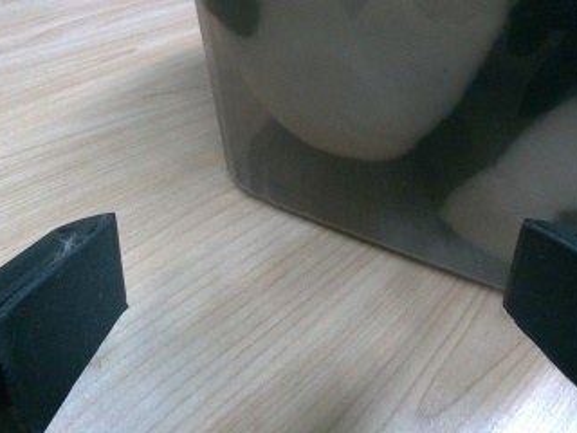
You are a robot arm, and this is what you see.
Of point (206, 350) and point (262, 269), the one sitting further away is point (262, 269).
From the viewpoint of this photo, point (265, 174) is 17.7 centimetres away.
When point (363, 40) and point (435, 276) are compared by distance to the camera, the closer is point (363, 40).
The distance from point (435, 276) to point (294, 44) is 11.4 centimetres.
